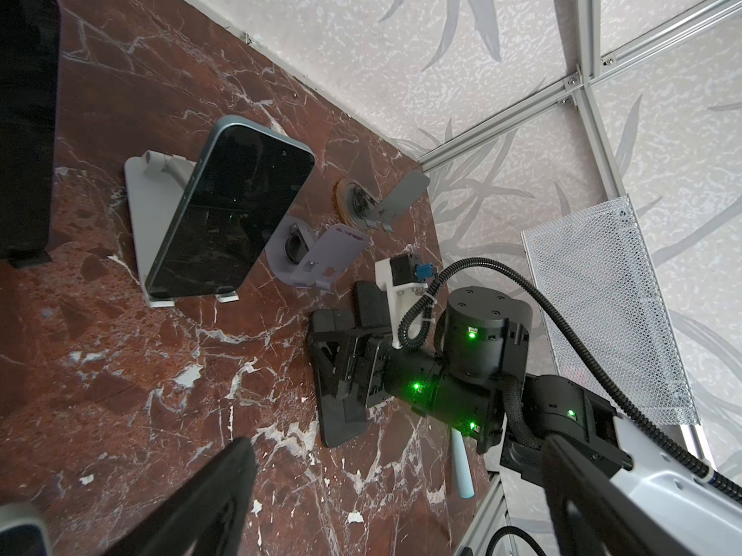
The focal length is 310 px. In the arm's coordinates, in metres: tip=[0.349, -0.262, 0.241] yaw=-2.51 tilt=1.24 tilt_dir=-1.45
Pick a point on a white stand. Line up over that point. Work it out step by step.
White stand: pixel (145, 216)
Where the gripper would land: (112, 462)
Error right in the picture ≈ -0.040 m (measured parallel to the ground, though from here the point appears right of the landing spot)
Error up in the picture ≈ 0.163 m
Picture right, in the arm's axes = (cos(yaw), sin(yaw)) = (cos(-2.51), sin(-2.51)) = (-0.807, -0.590)
Picture up, in the arm's axes = (-sin(yaw), cos(yaw)) = (0.590, -0.807)
Move = error right × picture right + error up × picture up = -0.040 × (-0.807, -0.590) + 0.163 × (0.590, -0.807) = (0.128, -0.108) m
Target = tip + move = (0.349, -0.262) + (0.128, -0.108) = (0.477, -0.370) m
Distance to move = √(0.128² + (-0.108)²) = 0.167 m
Already lined up (within 0.02 m)? 0.167 ≥ 0.02, so no
